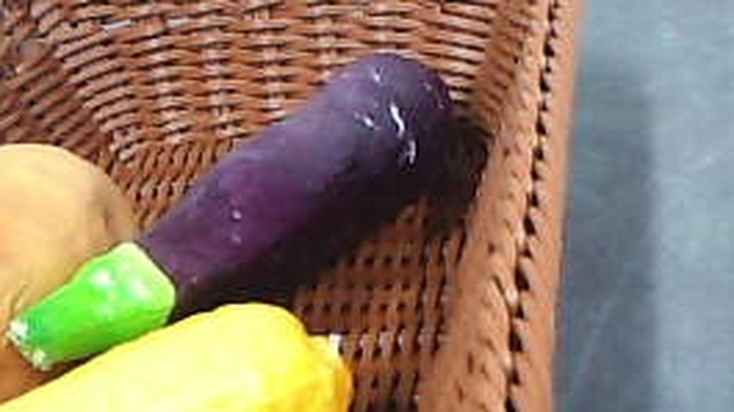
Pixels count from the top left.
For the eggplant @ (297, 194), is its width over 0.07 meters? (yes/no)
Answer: No
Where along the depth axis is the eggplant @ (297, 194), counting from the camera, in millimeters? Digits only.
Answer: 302
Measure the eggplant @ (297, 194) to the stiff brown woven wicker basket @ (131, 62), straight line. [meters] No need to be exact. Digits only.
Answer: 0.14
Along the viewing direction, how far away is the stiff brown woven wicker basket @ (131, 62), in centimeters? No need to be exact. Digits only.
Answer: 41
